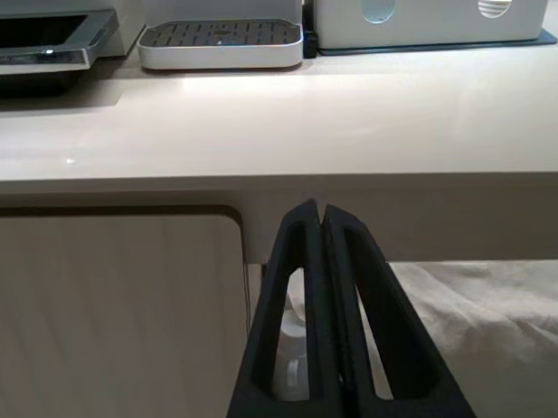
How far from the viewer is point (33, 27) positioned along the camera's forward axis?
2.127 ft

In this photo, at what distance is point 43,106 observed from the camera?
0.615m

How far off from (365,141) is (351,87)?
122mm

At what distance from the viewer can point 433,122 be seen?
571 mm

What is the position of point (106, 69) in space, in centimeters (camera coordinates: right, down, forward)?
(-20.2, -16.3, 69.5)

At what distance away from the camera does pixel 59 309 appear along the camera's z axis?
577 millimetres

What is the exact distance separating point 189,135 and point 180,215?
8.6 cm

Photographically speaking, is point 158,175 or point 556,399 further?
point 556,399

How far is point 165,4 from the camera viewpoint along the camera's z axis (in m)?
0.724

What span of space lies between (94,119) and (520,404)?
67.0cm

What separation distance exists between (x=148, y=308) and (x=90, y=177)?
15.2cm

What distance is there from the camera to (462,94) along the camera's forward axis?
62.0cm

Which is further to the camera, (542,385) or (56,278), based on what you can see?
(542,385)

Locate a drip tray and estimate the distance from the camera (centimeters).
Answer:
[222, 44], 67.5 centimeters

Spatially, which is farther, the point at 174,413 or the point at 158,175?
the point at 174,413

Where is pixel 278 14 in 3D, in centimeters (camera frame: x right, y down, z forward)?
(-0.2, -23.6, 73.5)

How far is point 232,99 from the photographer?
61.9 centimetres

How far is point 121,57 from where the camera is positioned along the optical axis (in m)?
0.724
